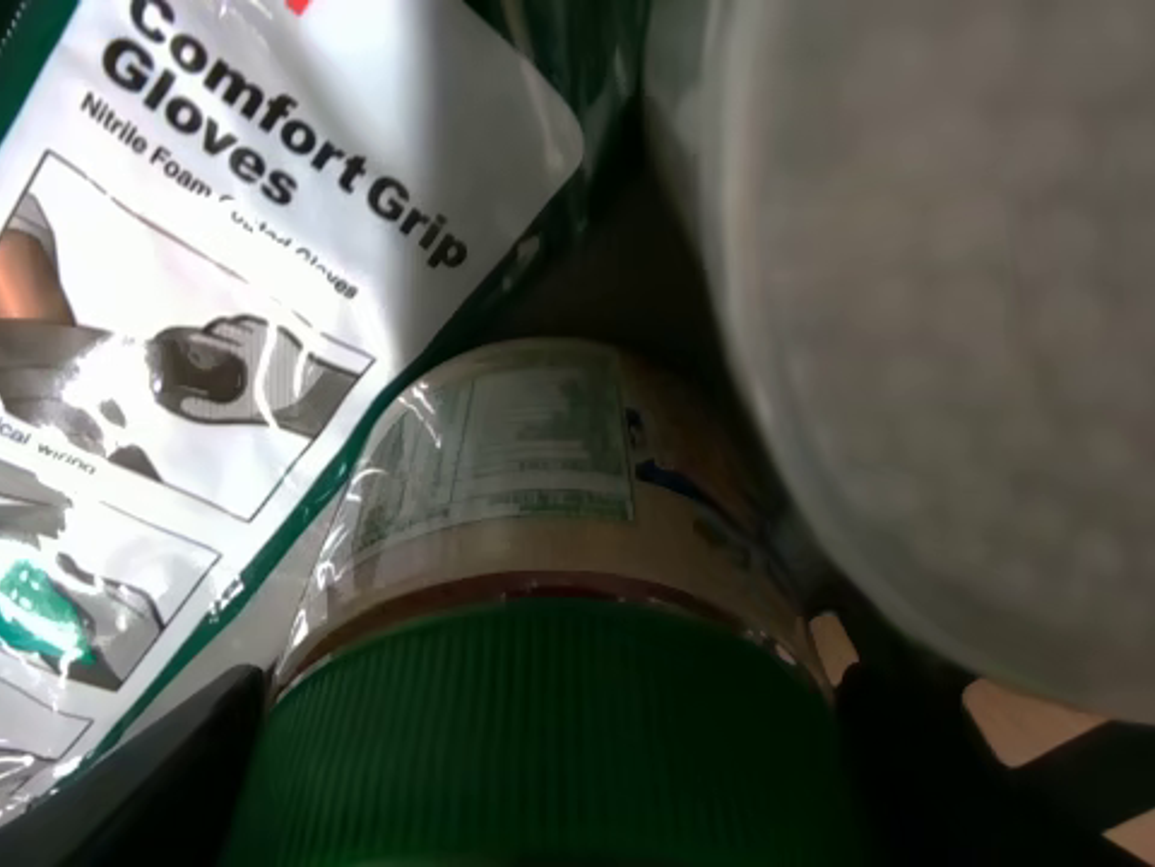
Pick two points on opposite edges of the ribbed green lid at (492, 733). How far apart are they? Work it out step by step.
True size ≈ 5.3 cm
Edges: (265, 733), (833, 733)
Size in pixels = 833 - 265 = 568 px
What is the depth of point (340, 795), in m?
0.06
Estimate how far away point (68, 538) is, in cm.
12.8
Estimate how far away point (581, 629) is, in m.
0.07
